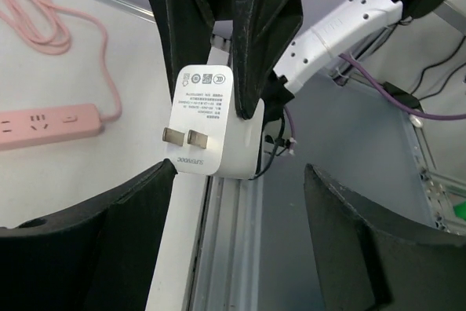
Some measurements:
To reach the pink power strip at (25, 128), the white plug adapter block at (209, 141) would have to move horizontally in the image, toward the left.
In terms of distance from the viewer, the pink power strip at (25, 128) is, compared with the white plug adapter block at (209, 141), farther.
